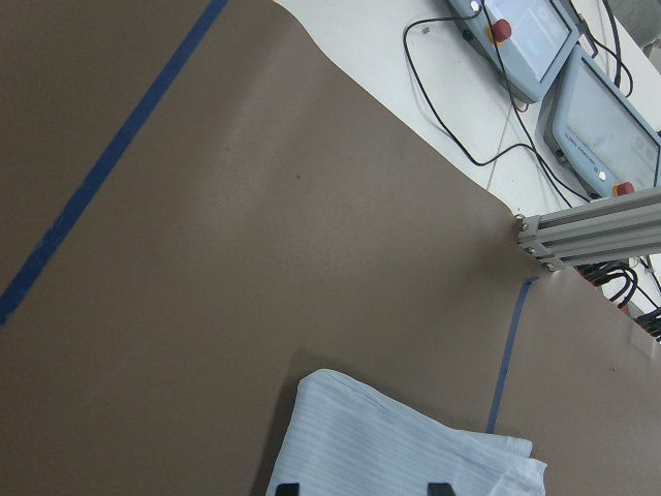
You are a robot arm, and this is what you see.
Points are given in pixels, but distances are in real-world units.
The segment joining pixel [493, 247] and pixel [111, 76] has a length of 37.9 cm.
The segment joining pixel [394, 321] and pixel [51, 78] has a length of 30.9 cm.
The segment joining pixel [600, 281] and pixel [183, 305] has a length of 61.7 cm.
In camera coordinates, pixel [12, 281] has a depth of 27.3 cm.
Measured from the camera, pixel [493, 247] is 49.9 cm away.
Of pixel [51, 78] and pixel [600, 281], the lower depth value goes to pixel [51, 78].
